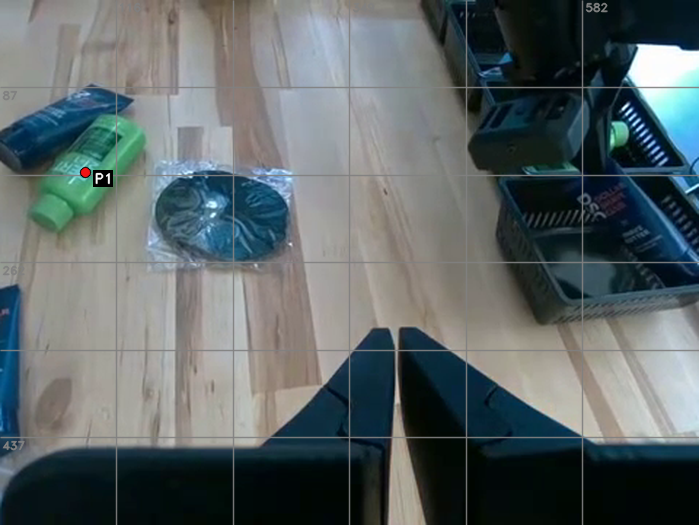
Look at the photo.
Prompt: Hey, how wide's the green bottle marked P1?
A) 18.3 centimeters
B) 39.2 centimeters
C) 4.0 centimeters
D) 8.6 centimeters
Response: C) 4.0 centimeters

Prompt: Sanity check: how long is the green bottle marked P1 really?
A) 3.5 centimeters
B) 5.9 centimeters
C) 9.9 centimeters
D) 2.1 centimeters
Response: C) 9.9 centimeters

